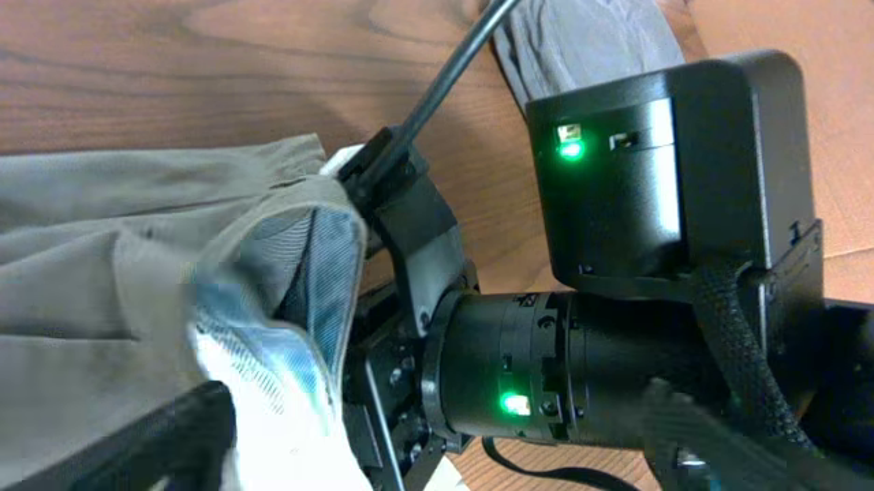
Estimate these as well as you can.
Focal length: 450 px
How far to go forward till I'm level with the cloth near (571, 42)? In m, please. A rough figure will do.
Looks like 0.38 m.
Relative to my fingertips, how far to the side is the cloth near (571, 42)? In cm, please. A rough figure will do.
Something like 12 cm right.
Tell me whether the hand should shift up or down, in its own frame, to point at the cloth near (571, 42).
You'd move up.
